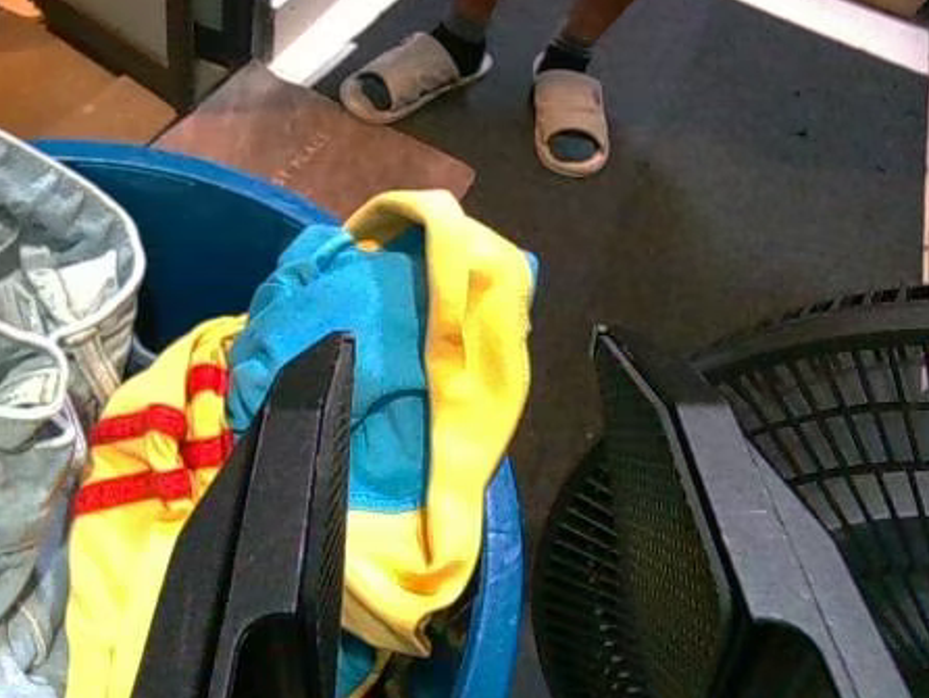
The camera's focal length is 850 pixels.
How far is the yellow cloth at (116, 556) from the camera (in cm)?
29.9
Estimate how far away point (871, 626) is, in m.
0.068
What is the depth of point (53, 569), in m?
0.330
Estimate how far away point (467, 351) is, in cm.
29.3
